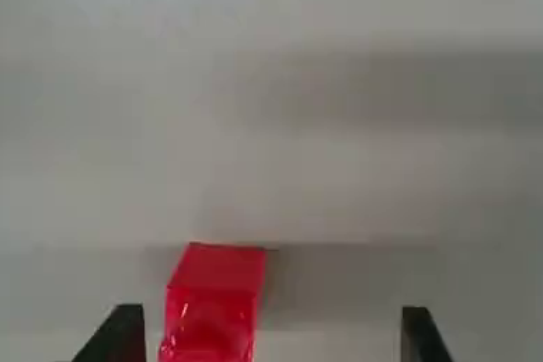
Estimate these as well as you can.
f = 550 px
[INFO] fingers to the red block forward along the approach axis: 11 millimetres
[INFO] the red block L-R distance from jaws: Left 20 millimetres
